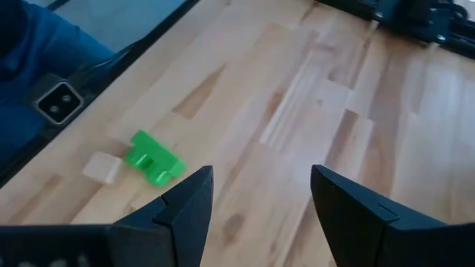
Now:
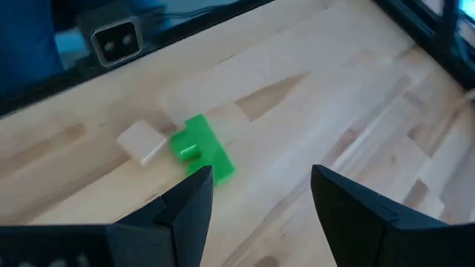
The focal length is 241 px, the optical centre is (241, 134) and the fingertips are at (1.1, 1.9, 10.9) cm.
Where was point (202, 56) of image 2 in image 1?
[135, 86]
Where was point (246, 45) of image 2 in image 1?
[169, 63]
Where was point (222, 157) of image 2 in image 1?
[170, 158]
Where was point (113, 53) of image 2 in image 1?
[61, 112]
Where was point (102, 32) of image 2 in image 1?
[43, 100]
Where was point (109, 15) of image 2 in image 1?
[43, 86]
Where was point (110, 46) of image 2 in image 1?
[55, 108]
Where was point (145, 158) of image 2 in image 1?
[108, 178]
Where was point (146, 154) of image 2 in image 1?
[107, 175]
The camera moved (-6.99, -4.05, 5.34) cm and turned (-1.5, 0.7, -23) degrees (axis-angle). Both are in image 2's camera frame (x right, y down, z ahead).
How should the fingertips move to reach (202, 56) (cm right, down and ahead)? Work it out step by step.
Match in image 1: (135, 86)
Lens distortion: small
Without the rotation = (135, 86) rotated by (1.5, -0.7, 23) degrees = (160, 41)
Shift in x = 160 - 202 = -42 px
Pixels from centre = 160 - 241 = -81 px
Depth = (focal length * move right - pixels from centre * move ahead) / shift = (241 * (-6.99) - (-81) * 5.34) / (-42) = (-1684.59 - (-432.54)) / (-42) = -1252.05 / (-42) = 29.8 cm
Right of the camera = (x - centre x) * depth / focal length = (202 - 241) * 29.8 / 241 = -4.8 cm
Down from the camera = (y - centre y) * depth / focal length = (56 - 134) * 29.8 / 241 = -9.6 cm
Offset = (right, down, depth) - fingertips = (-4.8, -9.6, 29.8) - (1.1, 1.9, 10.9) = (-5.9, -11.5, 18.9) cm
Between the fingers? no
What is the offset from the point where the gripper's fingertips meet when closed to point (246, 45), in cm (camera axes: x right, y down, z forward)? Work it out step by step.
Match in image 1: (169, 63)
Lens distortion: small
Without the rotation = (169, 63) rotated by (1.5, -0.7, 23) degrees = (200, 33)
Shift in x = 200 - 246 = -46 px
Pixels from centre = 200 - 241 = -41 px
Depth = (focal length * move right - pixels from centre * move ahead) / shift = (241 * (-6.99) - (-41) * 5.34) / (-46) = (-1684.59 - (-218.94)) / (-46) = -1465.65 / (-46) = 31.9 cm
Right of the camera = (x - centre x) * depth / focal length = (246 - 241) * 31.9 / 241 = 0.7 cm
Down from the camera = (y - centre y) * depth / focal length = (45 - 134) * 31.9 / 241 = -11.8 cm
Offset = (right, down, depth) - fingertips = (0.7, -11.8, 31.9) - (1.1, 1.9, 10.9) = (-0.4, -13.7, 21.0) cm
Between the fingers? no
